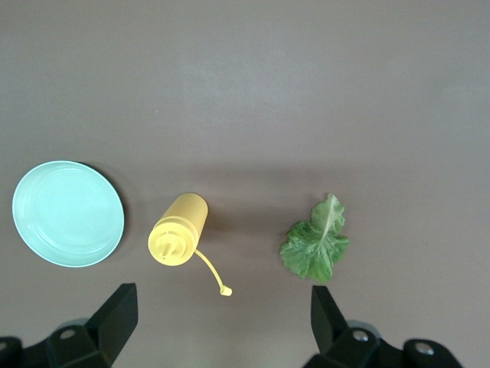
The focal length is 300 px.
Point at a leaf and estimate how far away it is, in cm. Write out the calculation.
Position in the image: (315, 244)
Edge pixels: (298, 274), (339, 202)
Apparent size = √((339 − 298)² + (274 − 202)²) = 83 px
Actual size ≈ 15.9 cm
Distance = focal length × actual size / apparent size = 300 × 15.9 / 83 = 57.5 cm
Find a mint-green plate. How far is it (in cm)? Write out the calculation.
Position in the image: (66, 208)
Edge pixels: (13, 214), (123, 214)
Apparent size = 123 − 13 = 110 px
Actual size ≈ 19.6 cm
Distance = focal length × actual size / apparent size = 300 × 19.6 / 110 = 53.5 cm
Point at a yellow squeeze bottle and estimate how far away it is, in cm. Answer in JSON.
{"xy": [176, 234], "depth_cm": 38.1}
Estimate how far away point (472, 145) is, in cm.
52.4
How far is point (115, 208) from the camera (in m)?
0.539
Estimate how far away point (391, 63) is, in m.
0.496
